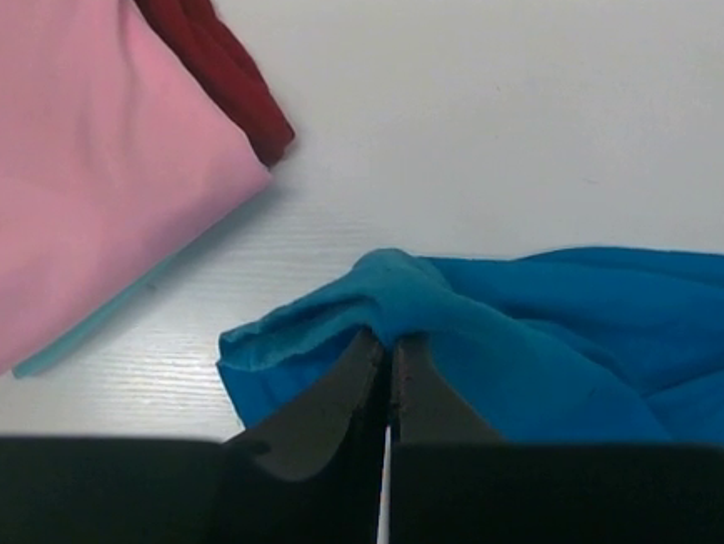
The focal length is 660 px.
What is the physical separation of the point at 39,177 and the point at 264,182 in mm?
126

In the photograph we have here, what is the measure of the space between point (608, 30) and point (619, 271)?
190 millimetres

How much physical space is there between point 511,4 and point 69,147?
0.329 m

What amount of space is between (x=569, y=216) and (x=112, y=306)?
31.6 cm

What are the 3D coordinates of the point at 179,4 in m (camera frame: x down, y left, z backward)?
(-0.181, 0.122, -0.445)

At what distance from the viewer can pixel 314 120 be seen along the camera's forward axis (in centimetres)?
47.4

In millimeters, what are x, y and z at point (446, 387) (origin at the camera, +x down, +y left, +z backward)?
(17, -13, -98)

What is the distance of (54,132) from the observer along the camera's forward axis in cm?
38.4

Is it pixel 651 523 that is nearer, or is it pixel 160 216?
pixel 651 523

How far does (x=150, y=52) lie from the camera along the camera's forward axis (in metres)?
0.410

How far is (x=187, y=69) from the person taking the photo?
1.403ft

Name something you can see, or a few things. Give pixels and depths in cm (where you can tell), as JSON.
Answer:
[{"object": "blue cloth", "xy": [387, 294]}, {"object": "folded pink shirt", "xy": [37, 161], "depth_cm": 38.0}]

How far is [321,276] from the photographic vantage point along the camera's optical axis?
459 mm

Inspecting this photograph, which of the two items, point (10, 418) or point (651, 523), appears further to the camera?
point (10, 418)

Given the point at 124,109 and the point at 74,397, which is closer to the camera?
the point at 124,109

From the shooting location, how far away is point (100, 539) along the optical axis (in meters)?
0.032

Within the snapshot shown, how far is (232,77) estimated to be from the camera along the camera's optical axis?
43.8cm

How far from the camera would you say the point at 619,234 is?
46.2 cm
